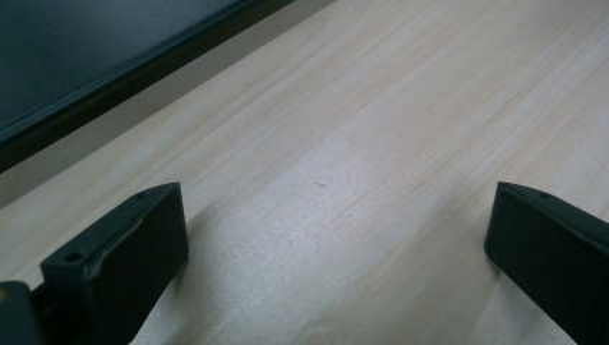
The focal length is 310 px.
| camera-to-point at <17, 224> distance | 5 in |
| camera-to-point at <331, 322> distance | 5 in |
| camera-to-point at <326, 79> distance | 6 in |
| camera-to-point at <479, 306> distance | 5 in |
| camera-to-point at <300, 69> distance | 6 in |
